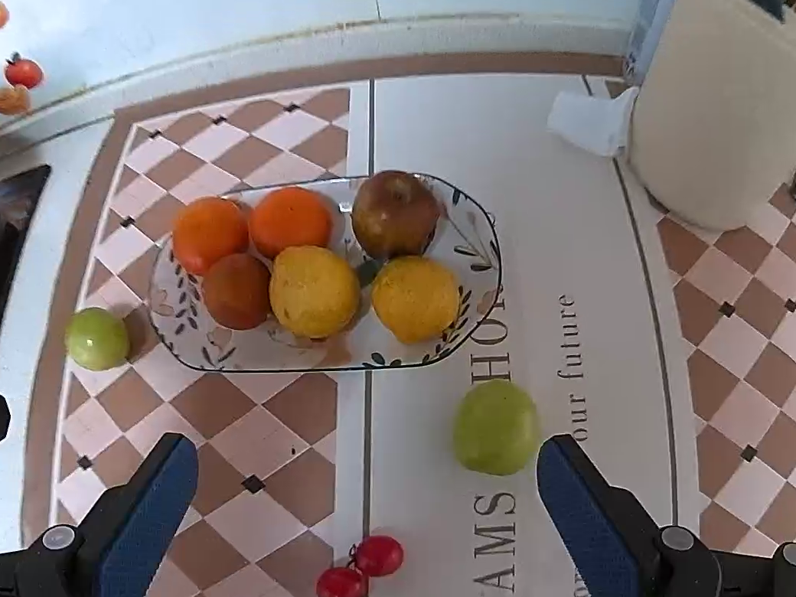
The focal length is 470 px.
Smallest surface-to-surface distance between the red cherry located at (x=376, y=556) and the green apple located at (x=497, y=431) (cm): 6.8
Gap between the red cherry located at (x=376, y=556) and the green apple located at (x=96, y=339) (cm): 23.7
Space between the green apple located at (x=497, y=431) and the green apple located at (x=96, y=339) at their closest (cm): 26.6
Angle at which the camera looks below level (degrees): 67
